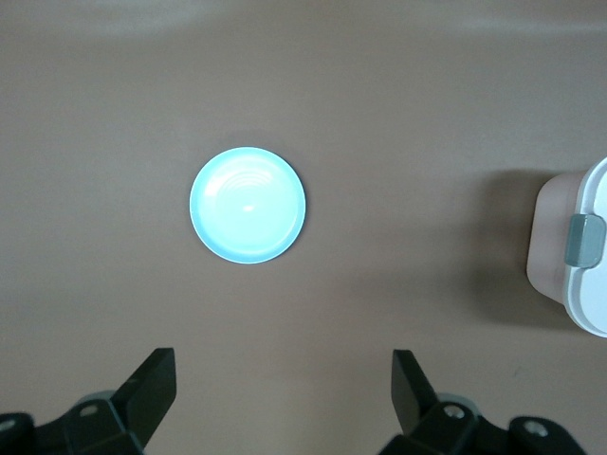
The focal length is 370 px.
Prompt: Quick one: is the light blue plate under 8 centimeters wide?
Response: no

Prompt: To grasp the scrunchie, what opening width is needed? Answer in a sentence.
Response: I don't see a scrunchie.

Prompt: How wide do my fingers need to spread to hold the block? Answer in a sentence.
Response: I can't see the block here.

